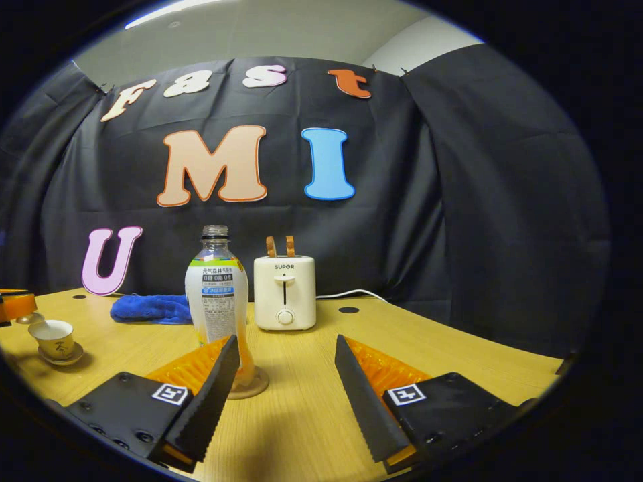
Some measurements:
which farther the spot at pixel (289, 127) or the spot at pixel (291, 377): the spot at pixel (289, 127)
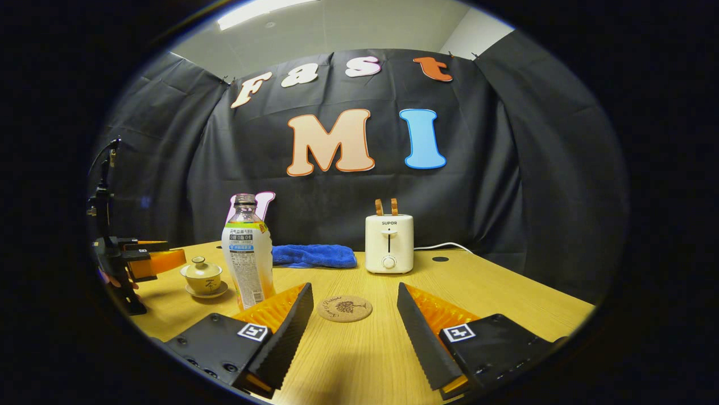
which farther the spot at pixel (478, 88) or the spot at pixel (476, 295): the spot at pixel (478, 88)
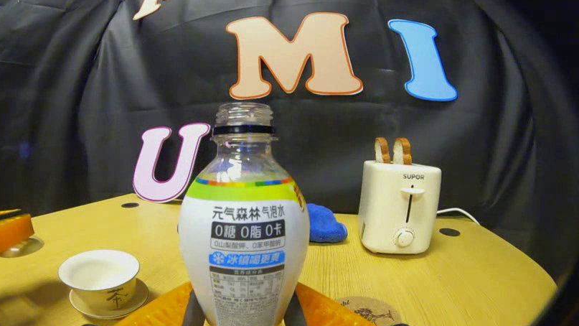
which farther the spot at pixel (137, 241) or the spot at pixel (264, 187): the spot at pixel (137, 241)
